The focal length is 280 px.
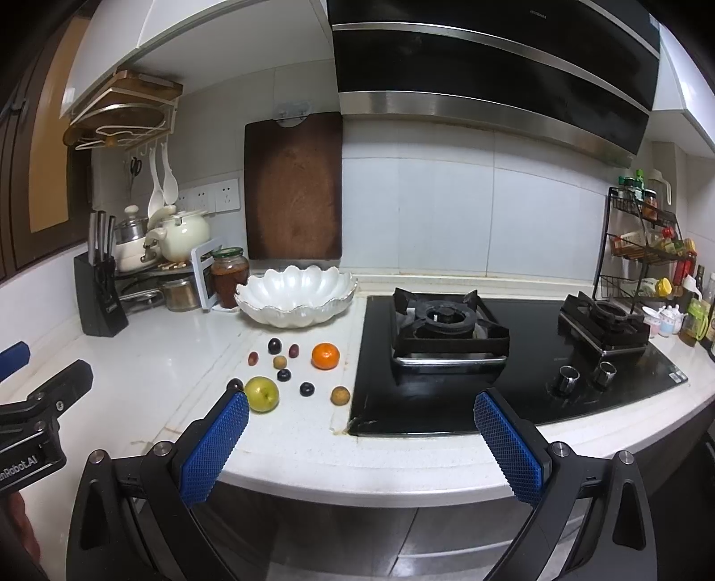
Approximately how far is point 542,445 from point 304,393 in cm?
34.7

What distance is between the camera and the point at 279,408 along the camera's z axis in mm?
351

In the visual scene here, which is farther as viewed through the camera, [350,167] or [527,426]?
[350,167]

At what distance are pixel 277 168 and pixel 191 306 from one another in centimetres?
43.3

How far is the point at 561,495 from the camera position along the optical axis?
0.043 metres

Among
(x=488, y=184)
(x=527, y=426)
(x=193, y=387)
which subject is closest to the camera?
(x=527, y=426)

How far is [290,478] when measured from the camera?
248mm

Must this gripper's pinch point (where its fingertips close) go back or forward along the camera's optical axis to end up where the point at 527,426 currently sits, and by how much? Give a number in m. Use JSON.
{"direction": "back", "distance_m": 0.054}

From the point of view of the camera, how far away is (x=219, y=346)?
1.621 ft

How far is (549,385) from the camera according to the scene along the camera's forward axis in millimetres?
357

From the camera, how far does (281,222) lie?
26.68 inches

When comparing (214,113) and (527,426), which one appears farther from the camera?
(214,113)

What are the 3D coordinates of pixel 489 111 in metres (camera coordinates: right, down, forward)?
(0.287, -0.441, 0.453)

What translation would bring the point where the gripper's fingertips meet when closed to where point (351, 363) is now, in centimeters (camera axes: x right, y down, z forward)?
(-1.8, 5.6, 32.3)

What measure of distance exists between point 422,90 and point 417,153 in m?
0.179

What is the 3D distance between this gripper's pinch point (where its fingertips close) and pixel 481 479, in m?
0.224

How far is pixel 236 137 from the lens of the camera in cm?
60.6

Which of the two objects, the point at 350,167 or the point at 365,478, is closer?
the point at 365,478

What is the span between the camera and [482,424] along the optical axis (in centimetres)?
9.7

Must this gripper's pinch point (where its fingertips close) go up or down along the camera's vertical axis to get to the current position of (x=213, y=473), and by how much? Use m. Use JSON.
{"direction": "down", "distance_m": 0.019}

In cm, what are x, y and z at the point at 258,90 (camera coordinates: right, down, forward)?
(-28.5, -59.8, 54.4)

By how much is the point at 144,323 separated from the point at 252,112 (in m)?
0.648

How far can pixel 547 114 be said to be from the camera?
0.416 metres

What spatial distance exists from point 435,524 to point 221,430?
15.39 inches

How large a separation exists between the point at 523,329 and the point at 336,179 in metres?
0.557

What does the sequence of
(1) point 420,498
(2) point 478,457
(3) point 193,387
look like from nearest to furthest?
(1) point 420,498 < (2) point 478,457 < (3) point 193,387

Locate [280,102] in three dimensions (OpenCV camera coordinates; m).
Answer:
(-0.214, -0.546, 0.562)
